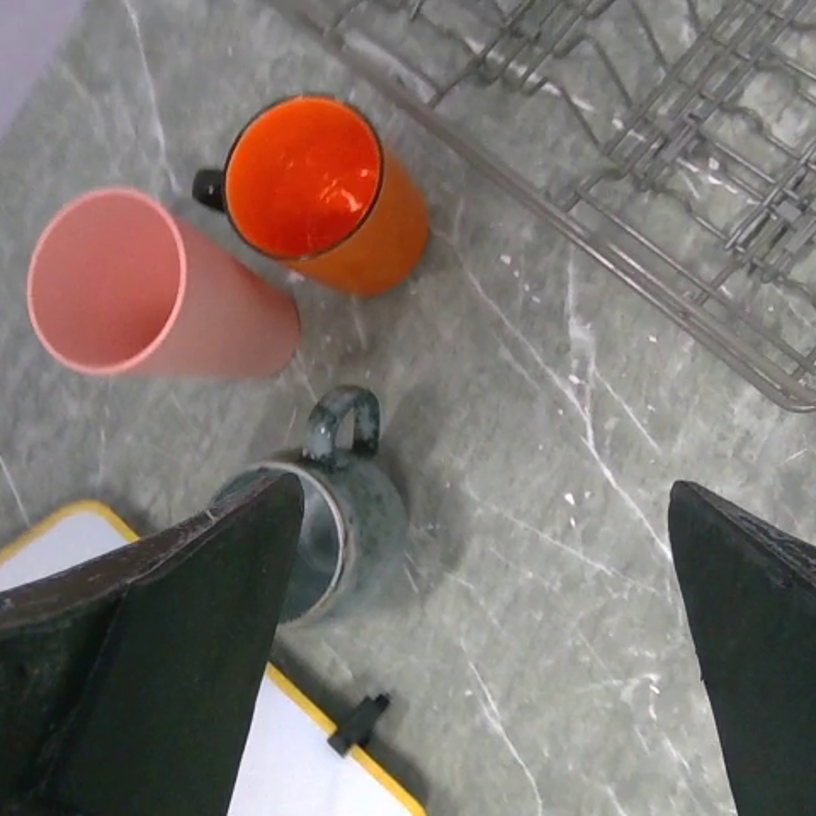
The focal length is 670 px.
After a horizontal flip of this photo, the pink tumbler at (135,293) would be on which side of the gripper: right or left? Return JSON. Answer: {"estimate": "right"}
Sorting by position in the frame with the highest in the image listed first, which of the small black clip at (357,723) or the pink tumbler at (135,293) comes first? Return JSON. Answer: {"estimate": "the pink tumbler"}
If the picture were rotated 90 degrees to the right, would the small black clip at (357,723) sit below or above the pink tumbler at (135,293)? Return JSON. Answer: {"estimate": "below"}
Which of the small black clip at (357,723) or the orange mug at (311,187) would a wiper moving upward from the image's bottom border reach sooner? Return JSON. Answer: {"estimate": "the small black clip"}
